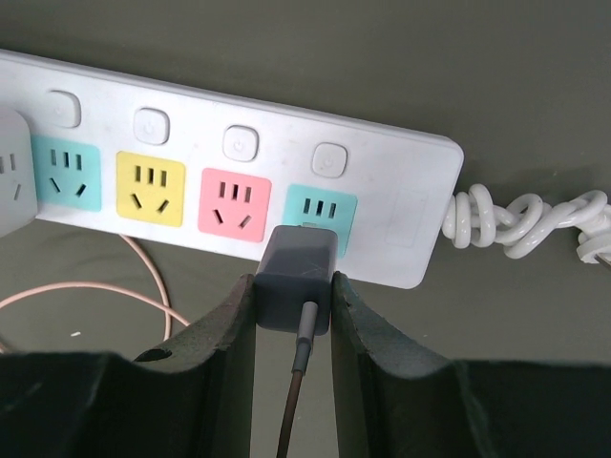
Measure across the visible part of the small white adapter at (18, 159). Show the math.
Physical size ~ 5.3 cm
Opposite edges: (18, 114), (18, 228)
Apparent size = 228 - 114 = 114 px
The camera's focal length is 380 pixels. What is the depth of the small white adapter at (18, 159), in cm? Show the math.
Depth = focal length * physical size / apparent size = 380 * 5.3 / 114 = 17.7 cm
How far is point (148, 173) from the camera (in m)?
0.18
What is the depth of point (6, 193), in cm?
16.3
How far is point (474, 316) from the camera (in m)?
0.24
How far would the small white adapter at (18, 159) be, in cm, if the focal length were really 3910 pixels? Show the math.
Depth = focal length * physical size / apparent size = 3910 * 5.3 / 114 = 181.8 cm
